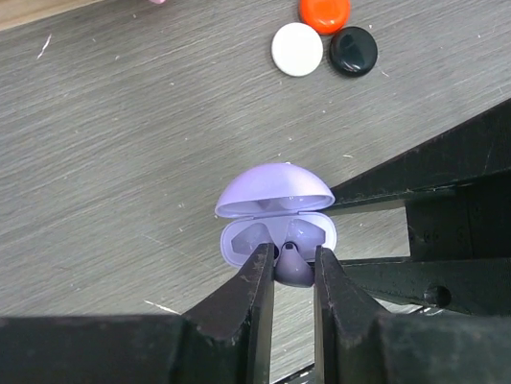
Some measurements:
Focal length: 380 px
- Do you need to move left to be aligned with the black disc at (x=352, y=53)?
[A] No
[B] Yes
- [A]
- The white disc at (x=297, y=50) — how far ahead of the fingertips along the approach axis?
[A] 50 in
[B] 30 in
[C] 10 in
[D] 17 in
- [C]
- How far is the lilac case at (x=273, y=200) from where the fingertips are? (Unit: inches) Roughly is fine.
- 1 in.
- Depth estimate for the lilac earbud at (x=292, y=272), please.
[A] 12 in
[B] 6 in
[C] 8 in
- [B]
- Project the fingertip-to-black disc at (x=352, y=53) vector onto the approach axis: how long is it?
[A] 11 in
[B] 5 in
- [A]
